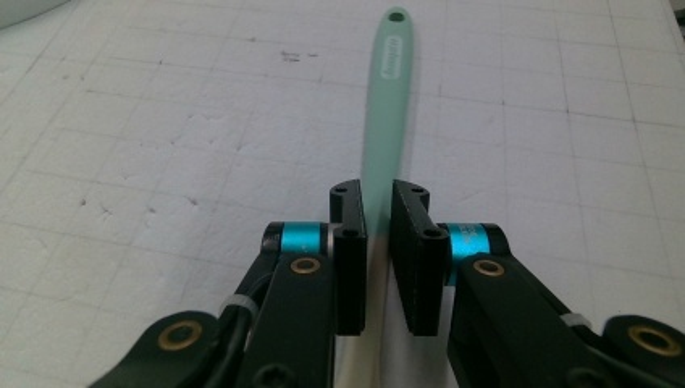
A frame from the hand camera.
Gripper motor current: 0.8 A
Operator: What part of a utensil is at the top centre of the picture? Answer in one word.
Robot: Handle
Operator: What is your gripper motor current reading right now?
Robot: 0.8 A
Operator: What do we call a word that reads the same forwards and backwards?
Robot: A word that reads the same in both directions is called a palindrome.
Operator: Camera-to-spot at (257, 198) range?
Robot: 120 mm
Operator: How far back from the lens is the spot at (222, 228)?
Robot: 116 mm
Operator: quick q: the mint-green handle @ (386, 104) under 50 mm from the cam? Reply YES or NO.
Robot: NO
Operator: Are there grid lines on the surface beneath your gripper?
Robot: Yes, faint grid lines run across the pale surface.
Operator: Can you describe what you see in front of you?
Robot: Two black gripper fingers with bright blue metallic parts reach in from the bottom of the view. Between them is a long utensil with a mint-green handle that fades to a paler section nearer the camera. It lies over a pale surface marked with faint lines.
